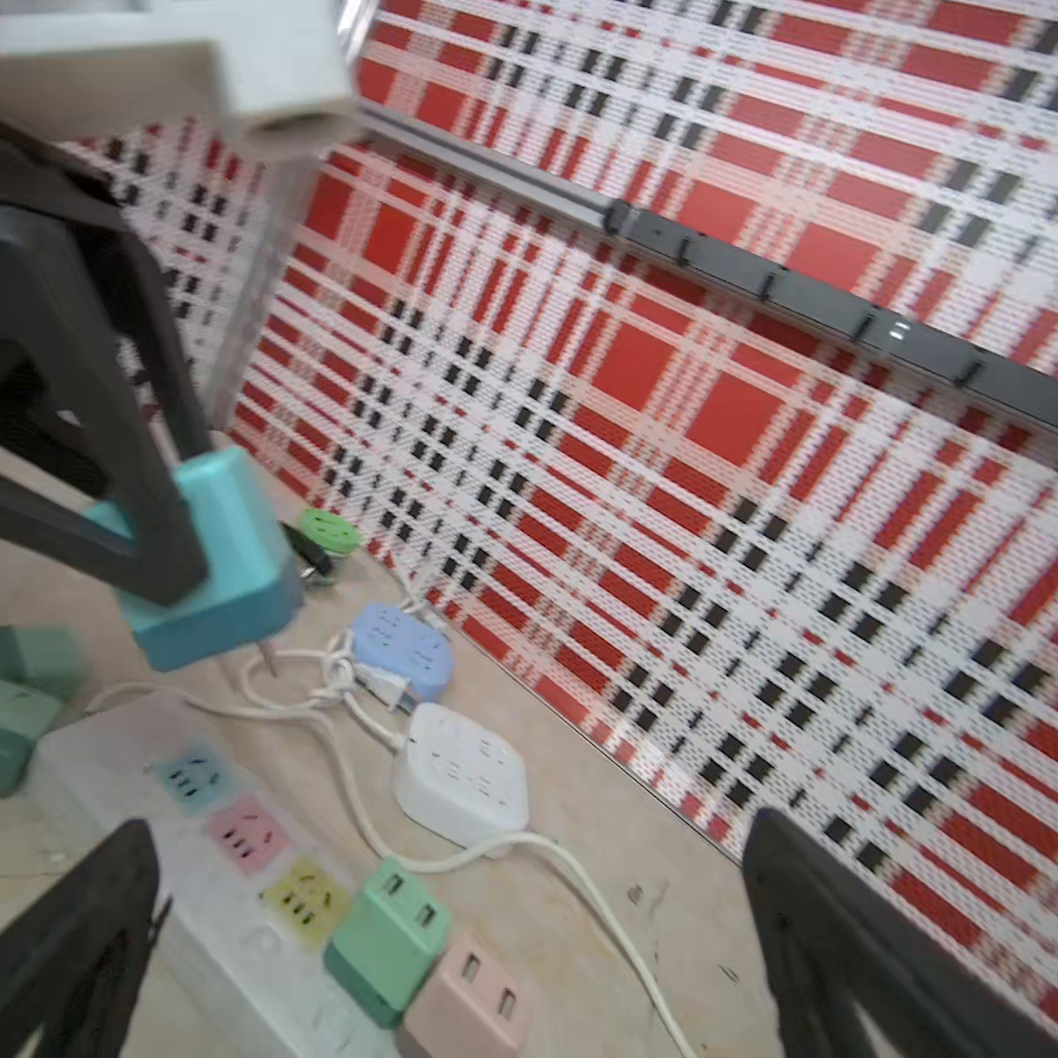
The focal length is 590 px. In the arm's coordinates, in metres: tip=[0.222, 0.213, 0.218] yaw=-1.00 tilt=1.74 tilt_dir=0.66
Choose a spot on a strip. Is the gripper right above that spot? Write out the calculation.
Strip: at (117, 750)
Going straight down, the gripper lands: below the picture
Offset right in the picture ≈ -0.091 m
Offset up in the picture ≈ 0.187 m
Picture right, in the arm's axes = (cos(yaw), sin(yaw)) = (cos(-1.00), sin(-1.00)) = (0.540, -0.841)
Picture up, in the arm's axes = (-sin(yaw), cos(yaw)) = (0.841, 0.540)
Move = offset right * picture right + offset up * picture up = -0.091 * (0.540, -0.841) + 0.187 * (0.841, 0.540) = (0.108, 0.178) m
New position = tip + move = (0.222, 0.213) + (0.108, 0.178) = (0.330, 0.391) m
Distance to move = sqrt(0.108^2 + 0.178^2) = 0.208 m
Lined up (within 0.02 m)? 0.208 >= 0.02, so no
